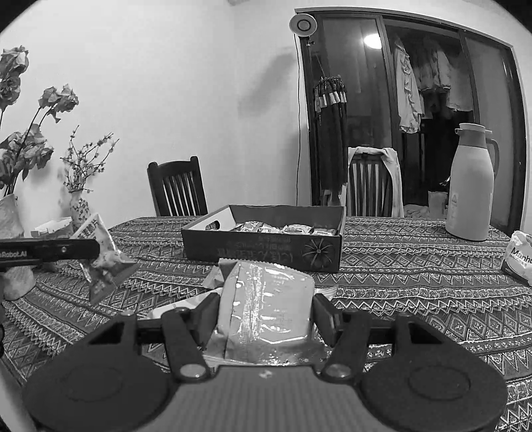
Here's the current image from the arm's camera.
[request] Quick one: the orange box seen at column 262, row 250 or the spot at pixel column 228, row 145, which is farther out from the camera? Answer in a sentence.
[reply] My answer is the spot at pixel column 228, row 145.
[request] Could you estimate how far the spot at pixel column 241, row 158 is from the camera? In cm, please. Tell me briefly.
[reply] 204.8 centimeters from the camera.
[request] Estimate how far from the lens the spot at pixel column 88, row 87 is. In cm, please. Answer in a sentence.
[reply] It's roughly 60.2 centimeters from the lens.
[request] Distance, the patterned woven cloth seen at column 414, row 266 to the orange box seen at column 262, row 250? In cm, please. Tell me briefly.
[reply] Straight line: 29.6 centimeters.
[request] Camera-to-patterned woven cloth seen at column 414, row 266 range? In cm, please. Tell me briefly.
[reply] Maybe 41.1 centimeters.
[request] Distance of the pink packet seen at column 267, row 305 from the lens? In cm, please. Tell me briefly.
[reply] Estimated at 12.2 centimeters.
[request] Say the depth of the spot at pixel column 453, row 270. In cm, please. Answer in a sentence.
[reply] Its depth is about 36.9 centimeters.
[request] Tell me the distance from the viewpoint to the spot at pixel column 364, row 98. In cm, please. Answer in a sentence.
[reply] Its depth is about 174.2 centimeters.
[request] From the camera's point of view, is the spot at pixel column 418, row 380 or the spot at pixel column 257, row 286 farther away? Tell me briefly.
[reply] The spot at pixel column 257, row 286, I'd say.
